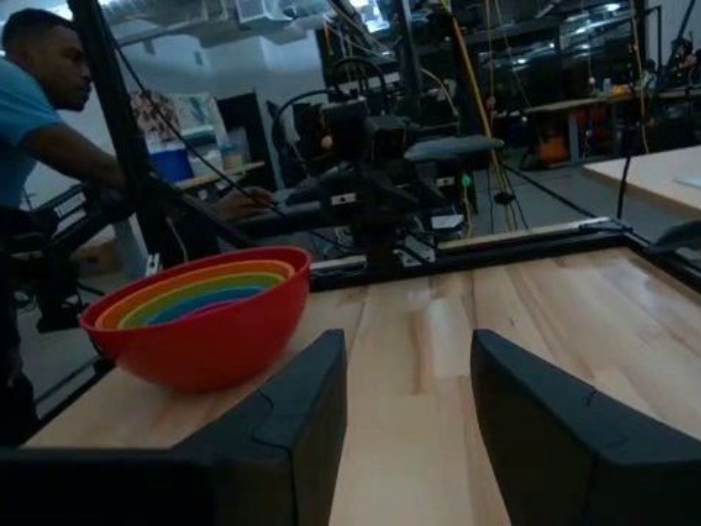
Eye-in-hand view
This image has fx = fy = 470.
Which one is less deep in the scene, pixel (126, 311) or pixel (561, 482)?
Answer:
pixel (561, 482)
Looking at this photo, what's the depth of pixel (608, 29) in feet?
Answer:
14.2 feet
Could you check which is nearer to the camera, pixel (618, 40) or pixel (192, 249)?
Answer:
pixel (192, 249)
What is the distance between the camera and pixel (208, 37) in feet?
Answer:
15.5 feet
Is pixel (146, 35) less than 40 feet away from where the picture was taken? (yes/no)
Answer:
yes
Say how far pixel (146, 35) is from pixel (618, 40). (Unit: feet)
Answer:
14.6 feet
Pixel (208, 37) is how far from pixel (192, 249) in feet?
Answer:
15.2 feet
